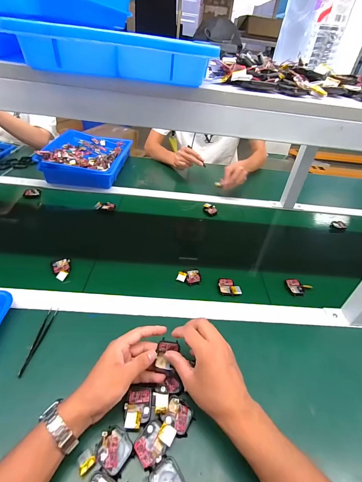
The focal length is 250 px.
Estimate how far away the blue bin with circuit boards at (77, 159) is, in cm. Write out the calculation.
Edge pixels: (35, 153), (124, 165)
True size across the line of sight ≈ 34.7 cm
Size in pixels = sqrt((124 - 35)^2 + (165 - 153)^2) = 90 px
Depth = focal length * true size / size in pixels = 250 * 34.7 / 90 = 96.4 cm
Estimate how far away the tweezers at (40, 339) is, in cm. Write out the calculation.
Edge pixels: (53, 309), (19, 378)
True size across the line of sight ≈ 13.5 cm
Size in pixels = sqrt((53 - 19)^2 + (378 - 309)^2) = 77 px
Depth = focal length * true size / size in pixels = 250 * 13.5 / 77 = 43.8 cm
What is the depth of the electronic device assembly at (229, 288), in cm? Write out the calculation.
Edge pixels: (218, 287), (240, 287)
True size across the line of sight ≈ 5.1 cm
Size in pixels = 240 - 218 = 22 px
Depth = focal length * true size / size in pixels = 250 * 5.1 / 22 = 58.0 cm
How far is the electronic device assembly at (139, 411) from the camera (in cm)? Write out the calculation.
Edge pixels: (138, 385), (137, 430)
True size across the line of sight ≈ 6.8 cm
Size in pixels = sqrt((138 - 137)^2 + (430 - 385)^2) = 45 px
Depth = focal length * true size / size in pixels = 250 * 6.8 / 45 = 37.8 cm
